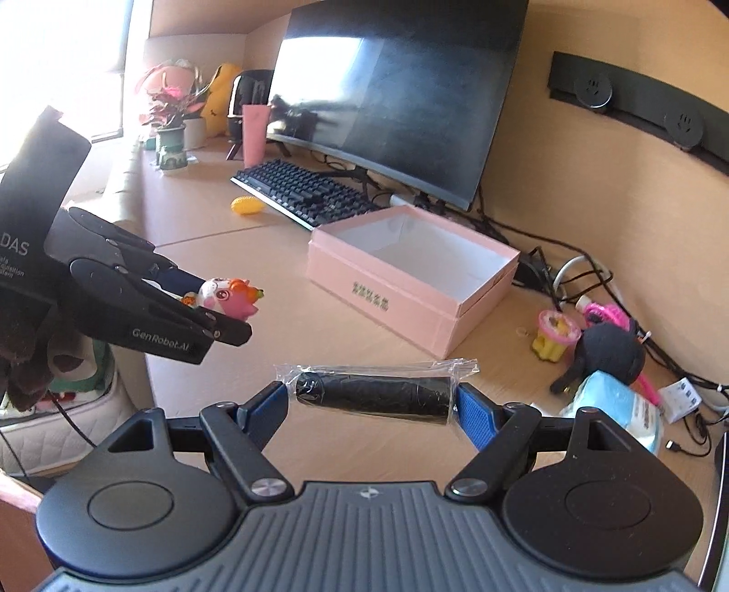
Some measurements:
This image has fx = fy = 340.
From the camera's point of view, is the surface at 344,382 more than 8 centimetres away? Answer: yes
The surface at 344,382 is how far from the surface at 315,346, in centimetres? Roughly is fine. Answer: The 3D distance between the surface at 315,346 and the surface at 344,382 comes to 19 centimetres.
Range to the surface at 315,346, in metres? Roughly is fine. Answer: In this image, the depth of the surface at 315,346 is roughly 0.32 metres.
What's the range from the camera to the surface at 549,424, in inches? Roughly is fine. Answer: From the lens, the surface at 549,424 is about 3 inches away.
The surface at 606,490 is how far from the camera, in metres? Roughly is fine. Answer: Looking through the camera, the surface at 606,490 is about 0.05 metres away.
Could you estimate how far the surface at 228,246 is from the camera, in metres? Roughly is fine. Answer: The z-distance from the camera to the surface at 228,246 is 0.47 metres.
